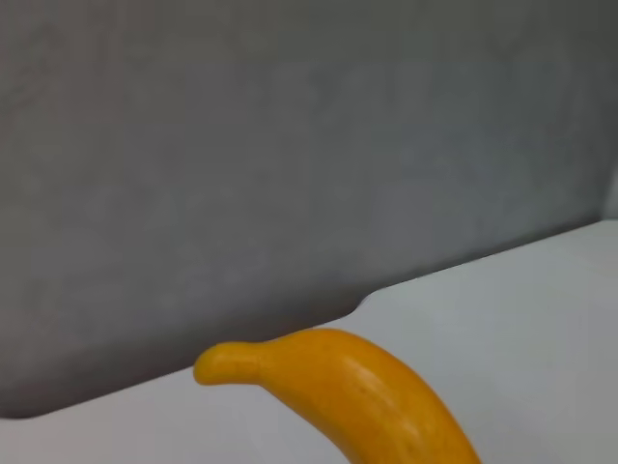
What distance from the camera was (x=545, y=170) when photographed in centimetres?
70.8

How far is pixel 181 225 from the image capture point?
1.705 feet

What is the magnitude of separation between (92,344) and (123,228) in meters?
0.12

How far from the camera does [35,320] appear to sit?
1.656 ft

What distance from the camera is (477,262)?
2.321ft

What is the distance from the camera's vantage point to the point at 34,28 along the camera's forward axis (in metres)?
0.40

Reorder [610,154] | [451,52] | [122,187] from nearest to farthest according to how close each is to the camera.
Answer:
[122,187]
[451,52]
[610,154]

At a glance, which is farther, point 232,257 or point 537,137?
point 537,137

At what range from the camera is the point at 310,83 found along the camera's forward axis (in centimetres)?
50.8

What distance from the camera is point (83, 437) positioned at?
493 mm

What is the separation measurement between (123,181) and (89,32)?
0.12m

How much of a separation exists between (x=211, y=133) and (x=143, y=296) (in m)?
0.16

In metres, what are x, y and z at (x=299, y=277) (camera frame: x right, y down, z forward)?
(-0.003, 0.045, 0.612)

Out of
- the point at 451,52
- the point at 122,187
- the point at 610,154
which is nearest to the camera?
the point at 122,187

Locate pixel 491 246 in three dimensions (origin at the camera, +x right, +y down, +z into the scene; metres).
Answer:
(0.234, 0.015, 0.734)

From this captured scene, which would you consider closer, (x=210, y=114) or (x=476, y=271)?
(x=210, y=114)

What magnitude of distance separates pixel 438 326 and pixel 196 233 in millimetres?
265

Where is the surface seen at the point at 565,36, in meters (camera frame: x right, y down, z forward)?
(0.272, -0.206, 0.616)

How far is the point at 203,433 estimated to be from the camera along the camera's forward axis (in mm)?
494

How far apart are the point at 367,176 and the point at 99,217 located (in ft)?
0.84

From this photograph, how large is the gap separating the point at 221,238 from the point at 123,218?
0.09 meters

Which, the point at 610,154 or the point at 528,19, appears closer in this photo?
the point at 528,19

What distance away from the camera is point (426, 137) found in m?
0.60
